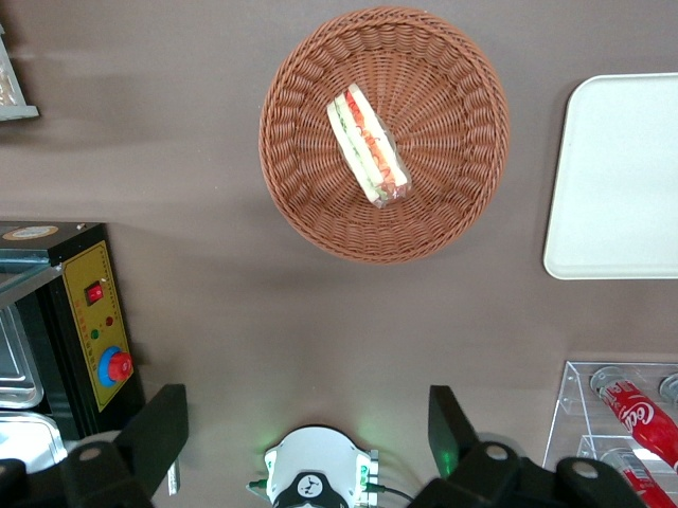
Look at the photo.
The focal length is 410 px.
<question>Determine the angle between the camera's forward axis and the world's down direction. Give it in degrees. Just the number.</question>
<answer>21</answer>
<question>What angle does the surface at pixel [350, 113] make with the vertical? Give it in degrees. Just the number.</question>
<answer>47</answer>
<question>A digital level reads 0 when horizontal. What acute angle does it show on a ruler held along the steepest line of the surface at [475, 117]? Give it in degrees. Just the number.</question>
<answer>61</answer>
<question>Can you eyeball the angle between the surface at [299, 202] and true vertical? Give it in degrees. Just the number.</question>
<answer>30</answer>
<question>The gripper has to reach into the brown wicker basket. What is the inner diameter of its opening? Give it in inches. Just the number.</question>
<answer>10.8</answer>
